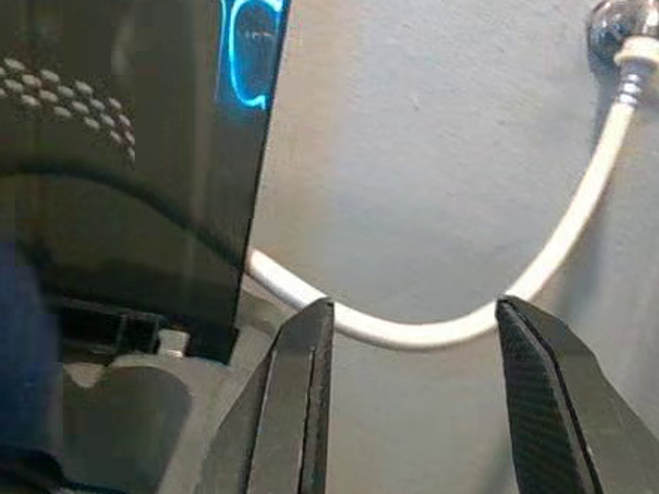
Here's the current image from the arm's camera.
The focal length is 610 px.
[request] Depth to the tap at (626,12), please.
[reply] ~41.0 cm
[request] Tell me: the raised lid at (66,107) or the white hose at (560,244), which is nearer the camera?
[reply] the raised lid
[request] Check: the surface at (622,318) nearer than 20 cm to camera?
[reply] no
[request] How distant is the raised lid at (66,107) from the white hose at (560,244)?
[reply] ~30.1 cm
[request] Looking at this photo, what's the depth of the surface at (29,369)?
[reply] ~33.7 cm
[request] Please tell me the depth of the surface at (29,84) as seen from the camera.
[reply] ~31.5 cm
